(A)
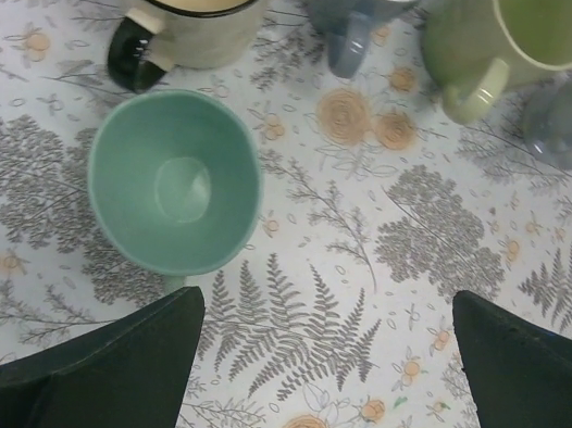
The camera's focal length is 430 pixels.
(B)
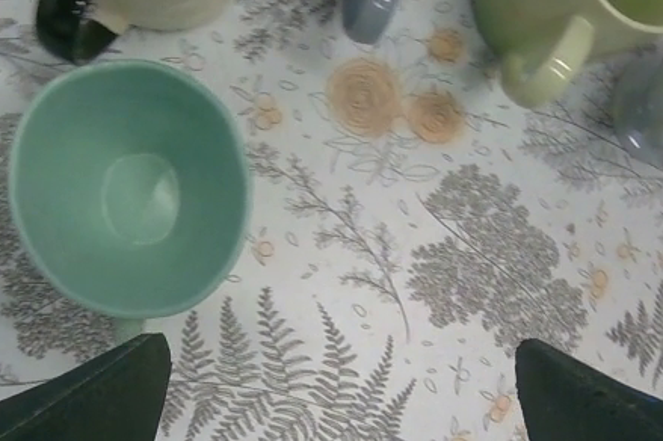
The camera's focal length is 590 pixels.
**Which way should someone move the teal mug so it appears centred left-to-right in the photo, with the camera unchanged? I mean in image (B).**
Right

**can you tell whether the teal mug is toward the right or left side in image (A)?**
Left

